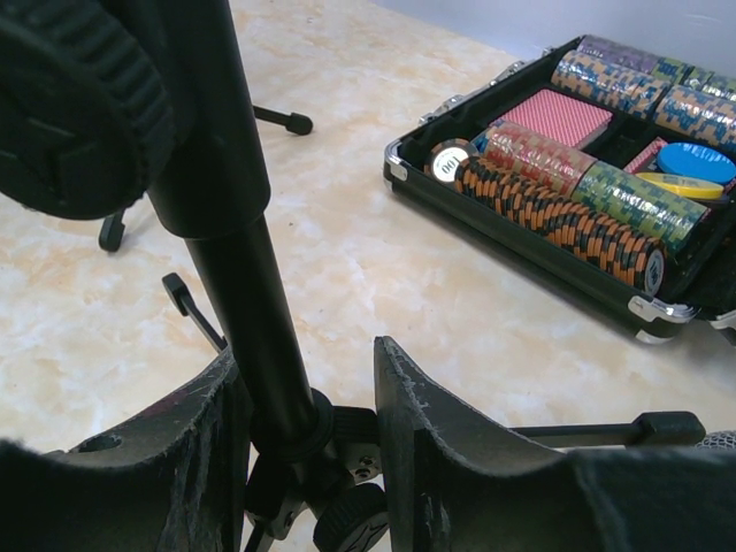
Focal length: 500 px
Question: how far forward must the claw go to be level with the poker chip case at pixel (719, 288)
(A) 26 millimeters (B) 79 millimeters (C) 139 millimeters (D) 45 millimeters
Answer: (B) 79 millimeters

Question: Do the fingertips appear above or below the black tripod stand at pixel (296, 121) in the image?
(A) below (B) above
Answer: (A) below

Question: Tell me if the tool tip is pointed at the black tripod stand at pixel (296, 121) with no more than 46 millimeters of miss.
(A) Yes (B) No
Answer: (B) No

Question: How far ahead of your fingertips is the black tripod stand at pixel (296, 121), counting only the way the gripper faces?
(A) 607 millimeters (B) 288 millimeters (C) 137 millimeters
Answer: (B) 288 millimeters

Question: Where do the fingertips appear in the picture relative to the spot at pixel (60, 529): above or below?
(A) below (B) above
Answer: (B) above

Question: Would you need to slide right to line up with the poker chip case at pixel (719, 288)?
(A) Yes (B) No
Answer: (A) Yes

